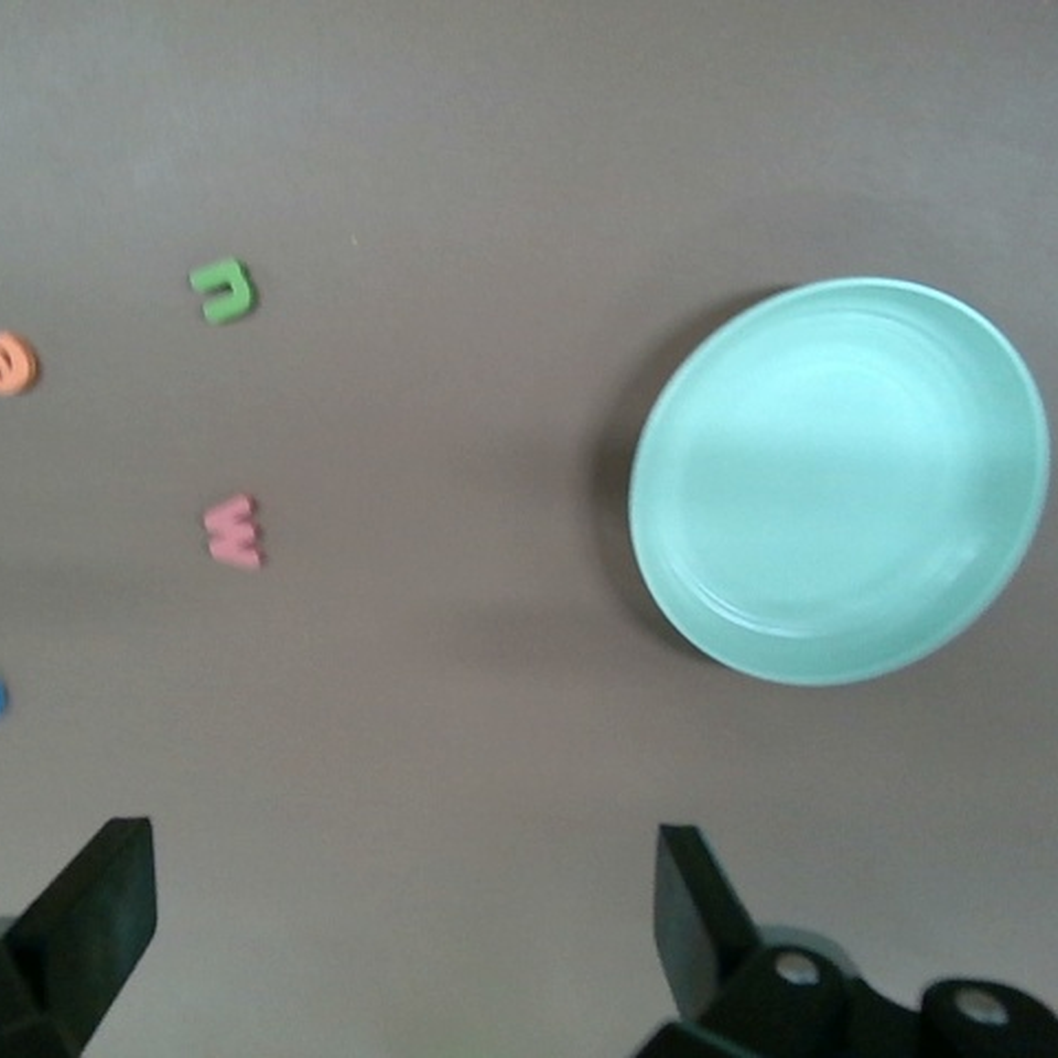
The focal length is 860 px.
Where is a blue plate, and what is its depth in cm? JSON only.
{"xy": [843, 461], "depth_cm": 42.0}
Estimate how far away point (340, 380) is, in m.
0.41
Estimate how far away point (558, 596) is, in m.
0.44
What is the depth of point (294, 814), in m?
0.48
